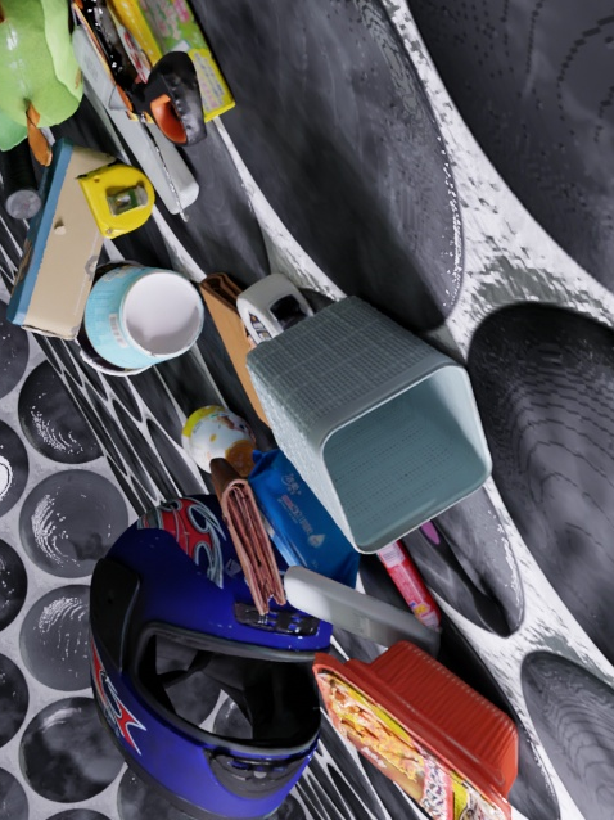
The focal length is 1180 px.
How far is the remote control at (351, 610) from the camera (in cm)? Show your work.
Edge pixels: (283, 582), (439, 649)
Physical size across the view ≈ 13.8 cm
Size in pixels = sqrt((439 - 283)^2 + (649 - 582)^2) = 170 px
Distance = focal length * physical size / size in pixels = 1180 * 13.8 / 170 = 95.8 cm
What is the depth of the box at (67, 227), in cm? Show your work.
Edge pixels: (91, 149), (37, 335)
Physical size across the view ≈ 17.2 cm
Size in pixels = sqrt((91 - 37)^2 + (335 - 149)^2) = 194 px
Distance = focal length * physical size / size in pixels = 1180 * 17.2 / 194 = 104.6 cm
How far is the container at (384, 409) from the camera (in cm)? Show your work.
Edge pixels: (318, 311), (435, 518)
Physical size across the view ≈ 13.2 cm
Size in pixels = sqrt((435 - 318)^2 + (518 - 311)^2) = 238 px
Distance = focal length * physical size / size in pixels = 1180 * 13.2 / 238 = 65.4 cm
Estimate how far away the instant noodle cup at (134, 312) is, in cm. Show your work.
Edge pixels: (82, 319), (204, 319)
Physical size across the view ≈ 11.1 cm
Size in pixels = 204 - 82 = 122 px
Distance = focal length * physical size / size in pixels = 1180 * 11.1 / 122 = 107.4 cm
